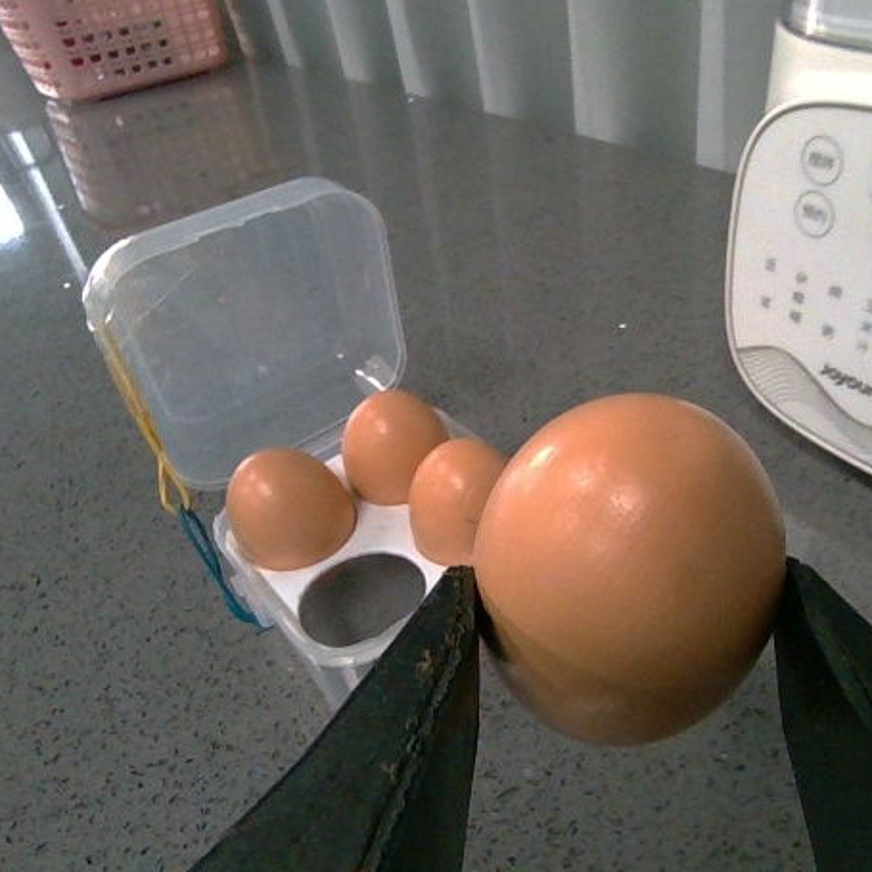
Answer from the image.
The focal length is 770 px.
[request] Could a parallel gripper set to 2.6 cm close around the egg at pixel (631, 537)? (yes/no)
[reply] no
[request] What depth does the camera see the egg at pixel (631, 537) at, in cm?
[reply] 8.6 cm
